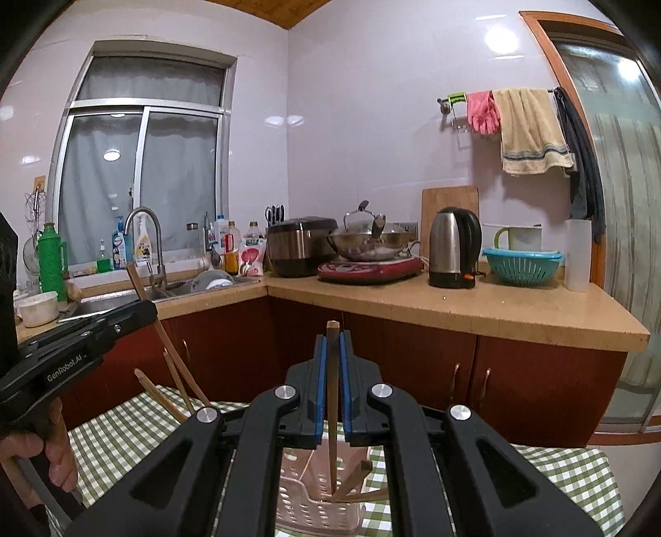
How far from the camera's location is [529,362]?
0.370 meters

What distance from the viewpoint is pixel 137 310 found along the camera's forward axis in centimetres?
14.1

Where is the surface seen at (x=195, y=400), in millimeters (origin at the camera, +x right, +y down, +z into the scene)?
(-328, 291, 495)

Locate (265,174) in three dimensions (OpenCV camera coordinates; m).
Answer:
(-0.434, -0.675, 1.504)

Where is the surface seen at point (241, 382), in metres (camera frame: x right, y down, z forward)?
(-0.333, 0.382, 0.841)

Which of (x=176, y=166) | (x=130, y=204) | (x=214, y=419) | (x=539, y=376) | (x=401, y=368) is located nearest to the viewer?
(x=214, y=419)

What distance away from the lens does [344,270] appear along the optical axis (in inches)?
32.28

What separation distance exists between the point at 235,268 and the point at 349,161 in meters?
0.816

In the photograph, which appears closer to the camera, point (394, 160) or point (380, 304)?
point (380, 304)

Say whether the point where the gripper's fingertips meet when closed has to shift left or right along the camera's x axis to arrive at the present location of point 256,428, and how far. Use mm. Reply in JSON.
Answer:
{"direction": "left", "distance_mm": 23}

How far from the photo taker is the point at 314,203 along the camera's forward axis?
4.897 ft

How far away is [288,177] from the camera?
64.01 inches

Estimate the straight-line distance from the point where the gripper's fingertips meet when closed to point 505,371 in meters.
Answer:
0.478

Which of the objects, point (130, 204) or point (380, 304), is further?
point (130, 204)

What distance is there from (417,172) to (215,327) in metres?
1.034

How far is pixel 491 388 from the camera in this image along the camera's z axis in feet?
1.414

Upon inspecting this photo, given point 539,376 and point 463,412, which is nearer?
point 463,412

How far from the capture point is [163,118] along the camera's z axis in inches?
43.13

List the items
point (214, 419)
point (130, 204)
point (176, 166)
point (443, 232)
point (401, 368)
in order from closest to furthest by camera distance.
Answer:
point (214, 419) → point (401, 368) → point (443, 232) → point (130, 204) → point (176, 166)

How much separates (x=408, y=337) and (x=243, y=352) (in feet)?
1.940

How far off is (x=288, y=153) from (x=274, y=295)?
1.174 m

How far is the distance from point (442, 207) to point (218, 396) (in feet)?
3.700

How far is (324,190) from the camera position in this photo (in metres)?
1.420

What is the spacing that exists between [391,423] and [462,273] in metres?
0.669

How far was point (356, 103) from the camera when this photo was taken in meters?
1.164

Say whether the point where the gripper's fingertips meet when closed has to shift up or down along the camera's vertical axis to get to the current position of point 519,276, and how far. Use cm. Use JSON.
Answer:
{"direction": "up", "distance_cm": 4.5}

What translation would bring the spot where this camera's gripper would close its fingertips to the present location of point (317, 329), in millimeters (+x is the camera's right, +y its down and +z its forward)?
(-48, 120, 644)
